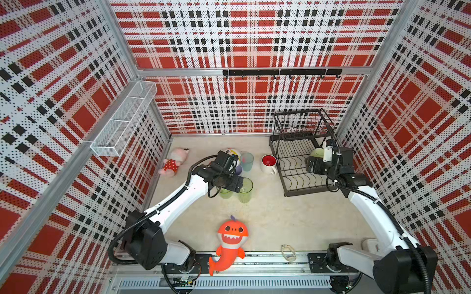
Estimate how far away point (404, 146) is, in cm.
75.2
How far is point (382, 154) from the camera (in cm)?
88.2
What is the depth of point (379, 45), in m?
0.839
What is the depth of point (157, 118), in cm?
112.7
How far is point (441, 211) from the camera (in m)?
0.614
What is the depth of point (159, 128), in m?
1.167
